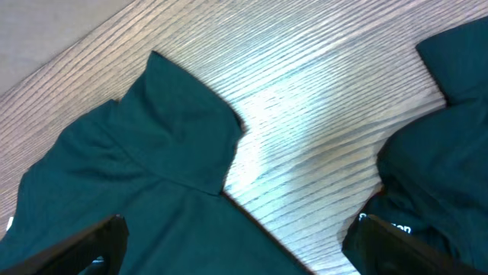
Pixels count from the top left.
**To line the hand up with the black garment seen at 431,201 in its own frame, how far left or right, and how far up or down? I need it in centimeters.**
17.8 centimetres right, 8.0 centimetres down

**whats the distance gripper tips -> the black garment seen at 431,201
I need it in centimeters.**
22.6 centimetres

